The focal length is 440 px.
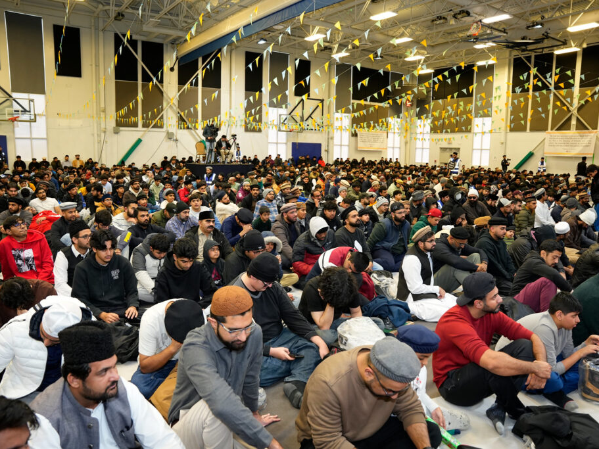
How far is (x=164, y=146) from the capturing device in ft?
68.8

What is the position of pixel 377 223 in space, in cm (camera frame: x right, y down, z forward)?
(115, -2, 644)

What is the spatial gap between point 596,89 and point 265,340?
2207 centimetres

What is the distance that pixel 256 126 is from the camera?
2323cm

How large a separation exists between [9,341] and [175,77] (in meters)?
19.9

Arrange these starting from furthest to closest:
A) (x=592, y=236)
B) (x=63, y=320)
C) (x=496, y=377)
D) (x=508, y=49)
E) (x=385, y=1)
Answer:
(x=508, y=49)
(x=385, y=1)
(x=592, y=236)
(x=496, y=377)
(x=63, y=320)

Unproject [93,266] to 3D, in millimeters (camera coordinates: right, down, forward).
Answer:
(-1844, 378, 4013)

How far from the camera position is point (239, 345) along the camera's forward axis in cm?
228

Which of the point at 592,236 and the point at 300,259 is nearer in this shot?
the point at 300,259

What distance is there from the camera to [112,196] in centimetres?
919

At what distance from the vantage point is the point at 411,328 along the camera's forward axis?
8.25 feet

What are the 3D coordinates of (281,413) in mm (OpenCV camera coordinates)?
(-128, 1321, 3101)

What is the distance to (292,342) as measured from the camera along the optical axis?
3.47 meters

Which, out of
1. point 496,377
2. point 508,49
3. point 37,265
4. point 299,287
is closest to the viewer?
point 496,377

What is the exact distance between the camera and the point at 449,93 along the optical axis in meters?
25.0

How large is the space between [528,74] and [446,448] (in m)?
23.4

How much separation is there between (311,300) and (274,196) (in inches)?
193

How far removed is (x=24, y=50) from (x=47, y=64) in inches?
33.6

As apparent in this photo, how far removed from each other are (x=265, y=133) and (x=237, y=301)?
72.9ft

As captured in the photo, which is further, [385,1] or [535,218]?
[385,1]

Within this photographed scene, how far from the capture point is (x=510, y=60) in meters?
22.3

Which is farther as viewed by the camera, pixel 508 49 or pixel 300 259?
pixel 508 49

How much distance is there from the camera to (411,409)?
2309 mm
